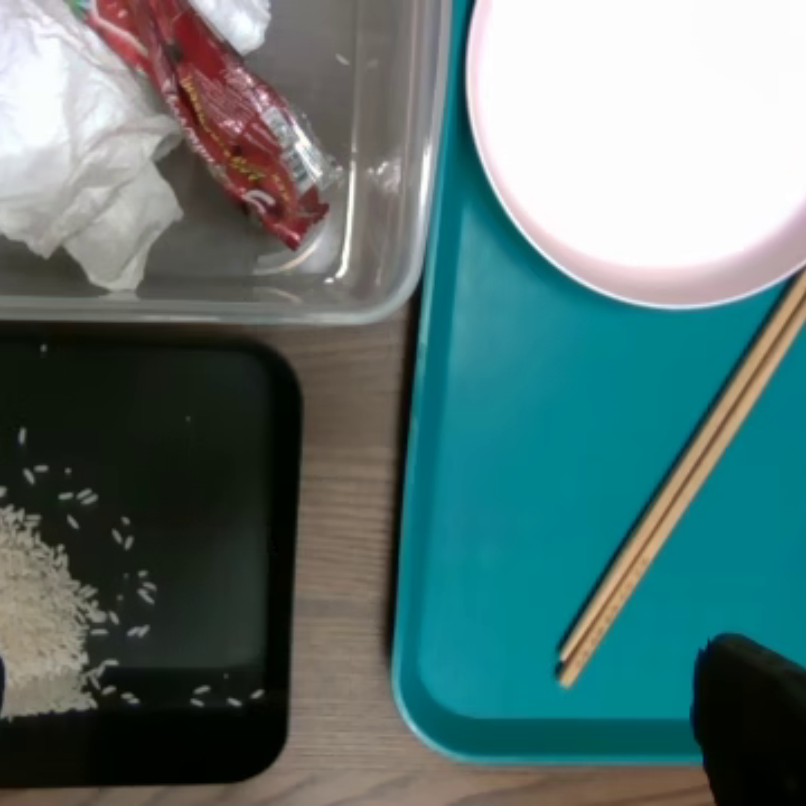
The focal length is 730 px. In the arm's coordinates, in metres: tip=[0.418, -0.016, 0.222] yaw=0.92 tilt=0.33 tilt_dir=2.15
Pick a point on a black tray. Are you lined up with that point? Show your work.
Black tray: pixel (153, 413)
Spot straight below the gripper: (288, 409)
Gap right in the picture ~ -0.058 m
Gap up in the picture ~ -0.001 m
Picture right, in the arm's axes = (cos(yaw), sin(yaw)) = (cos(0.92), sin(0.92)) = (0.606, 0.796)
Picture up, in the arm's axes = (-sin(yaw), cos(yaw)) = (-0.796, 0.606)
Move = gap right * picture right + gap up * picture up = -0.058 * (0.606, 0.796) + (-0.001) * (-0.796, 0.606) = (-0.034, -0.047) m
Target = tip + move = (0.418, -0.016) + (-0.034, -0.047) = (0.384, -0.063) m
Distance to move = sqrt((-0.034)**2 + (-0.047)**2) = 0.058 m
Lined up (within 0.02 m)? 0.058 >= 0.02, so no
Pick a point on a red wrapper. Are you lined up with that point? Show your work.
Red wrapper: pixel (247, 133)
Spot straight below the gripper: (288, 409)
Gap right in the picture ~ -0.017 m
Gap up in the picture ~ 0.108 m
Picture right, in the arm's axes = (cos(yaw), sin(yaw)) = (cos(0.92), sin(0.92)) = (0.606, 0.796)
Picture up, in the arm's axes = (-sin(yaw), cos(yaw)) = (-0.796, 0.606)
Move = gap right * picture right + gap up * picture up = -0.017 * (0.606, 0.796) + 0.108 * (-0.796, 0.606) = (-0.096, 0.052) m
Target = tip + move = (0.418, -0.016) + (-0.096, 0.052) = (0.322, 0.036) m
Distance to move = sqrt((-0.096)**2 + 0.052**2) = 0.109 m
Lined up (within 0.02 m)? 0.109 >= 0.02, so no
